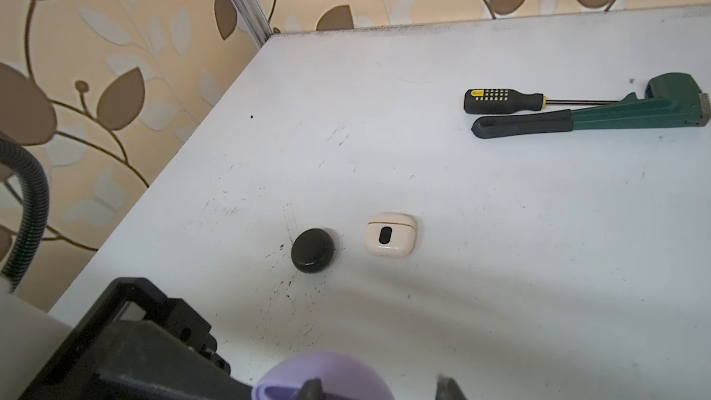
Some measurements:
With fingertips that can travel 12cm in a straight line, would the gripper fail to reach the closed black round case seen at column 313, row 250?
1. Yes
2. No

1.

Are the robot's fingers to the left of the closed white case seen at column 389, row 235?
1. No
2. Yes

2.

